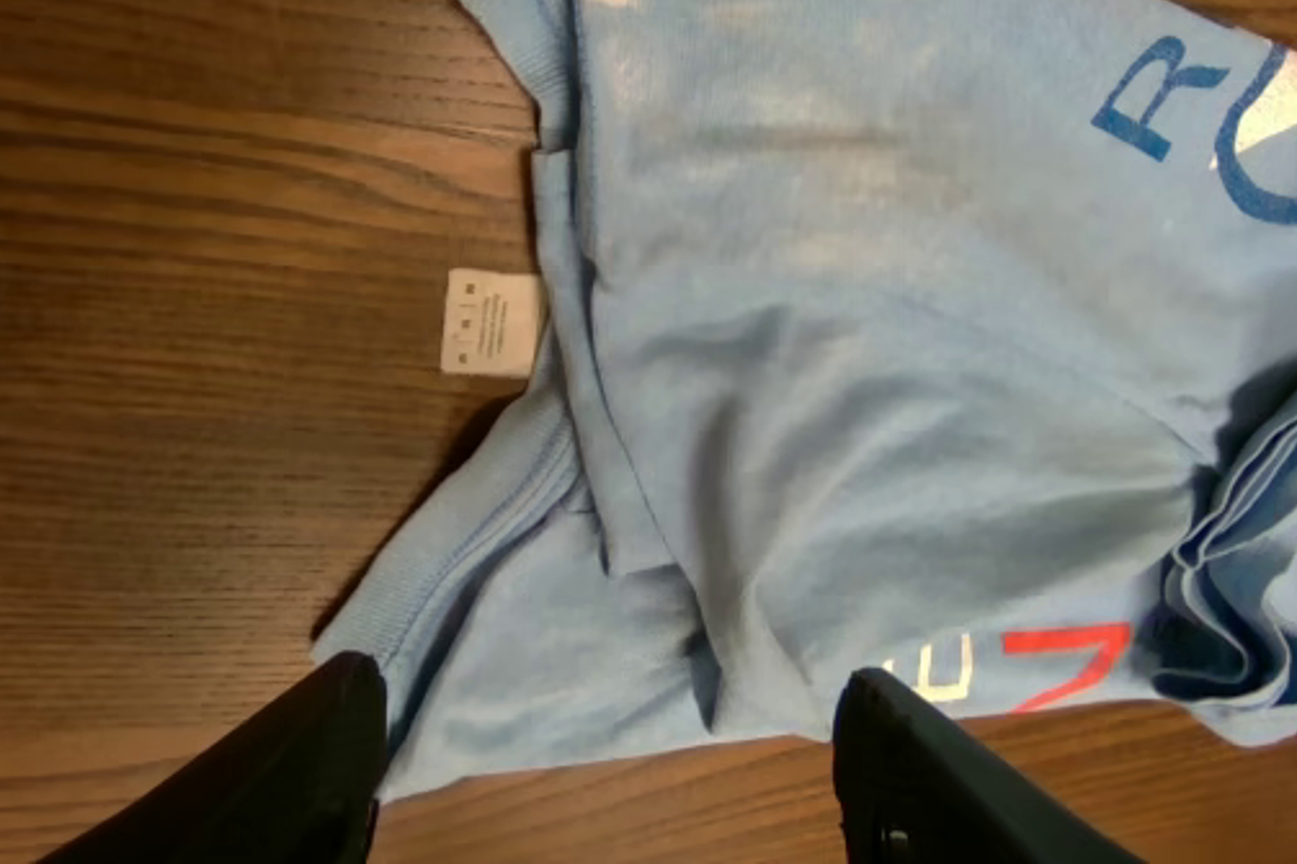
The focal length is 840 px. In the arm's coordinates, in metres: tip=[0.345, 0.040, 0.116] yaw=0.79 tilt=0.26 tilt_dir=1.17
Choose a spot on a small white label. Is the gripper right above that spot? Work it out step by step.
Small white label: at (496, 300)
Spot straight below the gripper: (494, 364)
Gap right in the image ≈ 0.001 m
Gap up in the image ≈ 0.017 m
Image right, in the arm's axes = (cos(yaw), sin(yaw)) = (cos(0.79), sin(0.79)) = (0.704, 0.710)
Image up, in the arm's axes = (-sin(yaw), cos(yaw)) = (-0.710, 0.704)
Move = gap right * image right + gap up * image up = 0.001 * (0.704, 0.710) + 0.017 * (-0.710, 0.704) = (-0.011, 0.013) m
Goal = tip + move = (0.345, 0.040) + (-0.011, 0.013) = (0.334, 0.053) m
Distance to move = sqrt((-0.011)^2 + 0.013^2) = 0.017 m
Lined up (within 0.02 m)? 0.017 < 0.02, so yes
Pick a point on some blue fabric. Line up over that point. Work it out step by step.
Blue fabric: at (983, 228)
Spot straight below the gripper: (494, 364)
Gap right in the image ≈ 0.134 m
Gap up in the image ≈ 0.030 m
Image right, in the arm's axes = (cos(yaw), sin(yaw)) = (cos(0.79), sin(0.79)) = (0.704, 0.710)
Image up, in the arm's axes = (-sin(yaw), cos(yaw)) = (-0.710, 0.704)
Move = gap right * image right + gap up * image up = 0.134 * (0.704, 0.710) + 0.030 * (-0.710, 0.704) = (0.073, 0.116) m
Goal = tip + move = (0.345, 0.040) + (0.073, 0.116) = (0.418, 0.156) m
Distance to move = sqrt(0.073^2 + 0.116^2) = 0.137 m
Lined up to begin with (within 0.02 m)? 0.137 >= 0.02, so no
